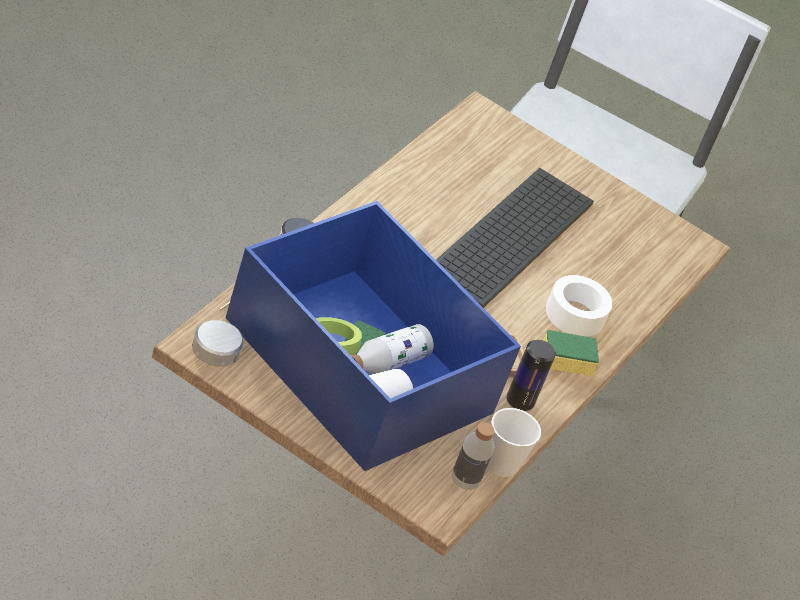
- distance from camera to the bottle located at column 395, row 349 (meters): 3.95
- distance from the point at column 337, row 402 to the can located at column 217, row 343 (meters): 0.24
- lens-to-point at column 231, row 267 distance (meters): 5.15
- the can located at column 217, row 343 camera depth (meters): 3.91
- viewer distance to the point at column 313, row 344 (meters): 3.84
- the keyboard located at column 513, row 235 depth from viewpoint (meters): 4.35
